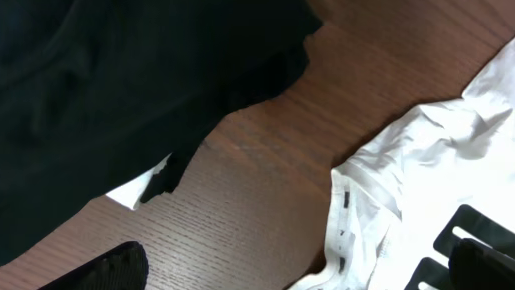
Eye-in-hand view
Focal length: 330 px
| the white cloth @ 504,150 fingertip range | 276 millimeters |
